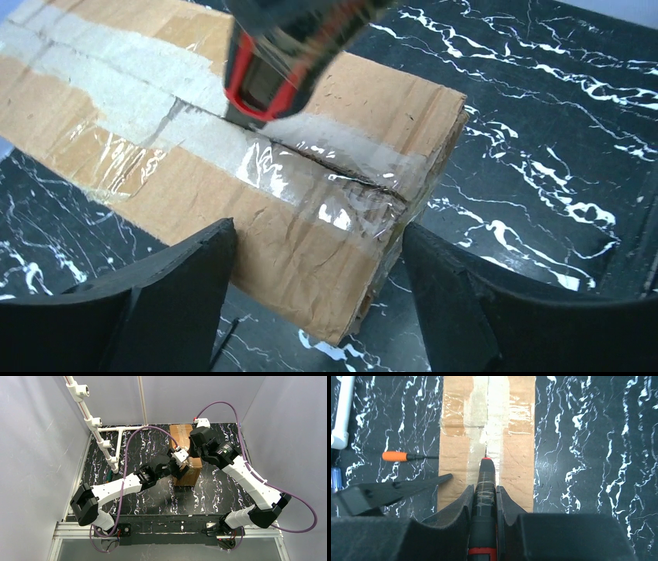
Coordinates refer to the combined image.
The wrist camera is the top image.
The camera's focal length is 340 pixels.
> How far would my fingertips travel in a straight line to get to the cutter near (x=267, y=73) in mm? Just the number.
69
